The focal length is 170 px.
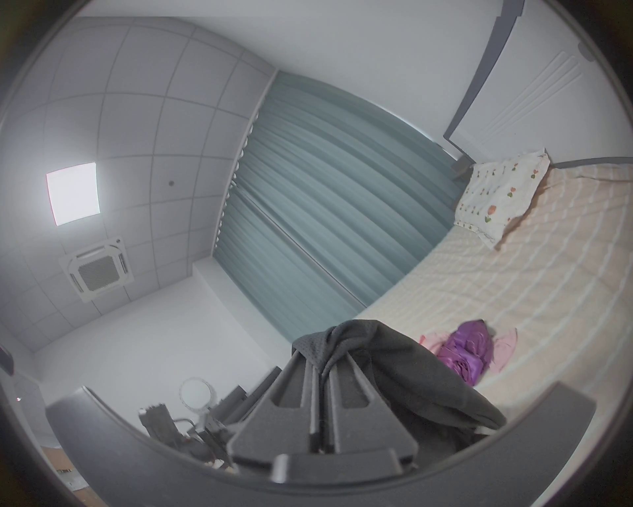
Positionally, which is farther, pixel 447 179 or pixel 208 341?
pixel 208 341

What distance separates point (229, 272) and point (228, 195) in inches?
56.52

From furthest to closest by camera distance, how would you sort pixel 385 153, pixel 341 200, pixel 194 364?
pixel 194 364
pixel 341 200
pixel 385 153

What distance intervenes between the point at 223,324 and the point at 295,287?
1663 millimetres

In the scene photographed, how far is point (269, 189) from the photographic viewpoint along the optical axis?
6.842ft

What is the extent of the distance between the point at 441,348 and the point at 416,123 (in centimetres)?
157.1

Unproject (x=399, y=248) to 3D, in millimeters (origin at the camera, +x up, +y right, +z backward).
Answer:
(60, 819, -1573)

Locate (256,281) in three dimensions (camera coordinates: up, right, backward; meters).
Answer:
(-0.452, -0.991, -2.745)

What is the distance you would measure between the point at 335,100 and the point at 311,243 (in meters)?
1.603

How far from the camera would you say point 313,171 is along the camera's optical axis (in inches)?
68.79

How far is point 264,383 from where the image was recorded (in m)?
2.134

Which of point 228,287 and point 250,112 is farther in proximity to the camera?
point 228,287

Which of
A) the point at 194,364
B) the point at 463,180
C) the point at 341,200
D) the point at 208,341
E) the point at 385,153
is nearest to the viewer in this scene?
the point at 463,180

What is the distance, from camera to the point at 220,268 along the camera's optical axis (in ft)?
10.307

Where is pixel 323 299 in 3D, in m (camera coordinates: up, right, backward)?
(-0.587, 0.103, -2.195)

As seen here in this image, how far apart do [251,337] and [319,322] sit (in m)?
1.219

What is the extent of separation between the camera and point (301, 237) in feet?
6.807

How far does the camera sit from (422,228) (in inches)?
55.96

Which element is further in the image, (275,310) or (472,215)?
(275,310)

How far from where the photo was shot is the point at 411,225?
1.464 m

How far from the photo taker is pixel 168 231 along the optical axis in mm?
2008

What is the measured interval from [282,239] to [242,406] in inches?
91.62

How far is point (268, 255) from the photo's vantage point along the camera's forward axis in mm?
2443
